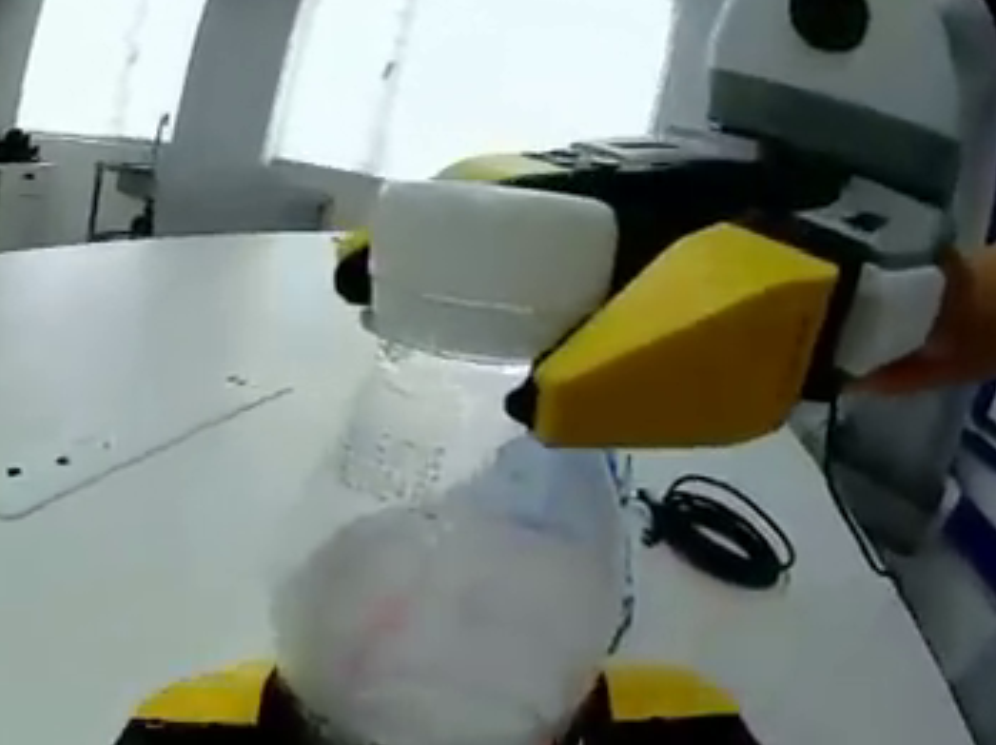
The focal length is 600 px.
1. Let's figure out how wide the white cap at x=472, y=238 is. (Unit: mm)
about 21 millimetres
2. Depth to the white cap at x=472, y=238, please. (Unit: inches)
about 2.8 inches
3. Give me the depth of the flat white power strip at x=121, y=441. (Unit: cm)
about 35.6 centimetres
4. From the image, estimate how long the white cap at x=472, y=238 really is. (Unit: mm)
about 30 millimetres
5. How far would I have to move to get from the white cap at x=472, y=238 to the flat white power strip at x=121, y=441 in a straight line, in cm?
about 35.8 centimetres
